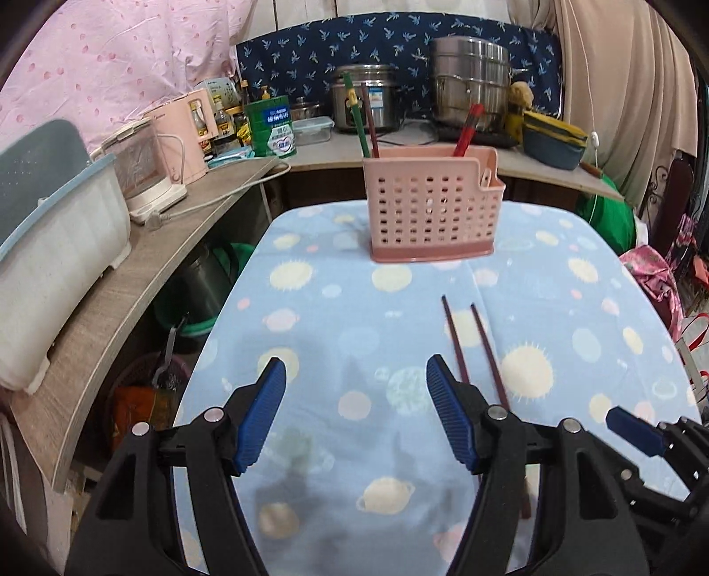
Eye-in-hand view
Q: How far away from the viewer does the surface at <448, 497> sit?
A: about 6.1 in
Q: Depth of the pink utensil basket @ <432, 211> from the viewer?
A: about 12.5 in
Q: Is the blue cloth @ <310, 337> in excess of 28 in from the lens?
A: nope
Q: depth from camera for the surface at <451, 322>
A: about 11.1 in
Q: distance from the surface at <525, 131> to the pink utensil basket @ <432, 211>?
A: about 26.4 in
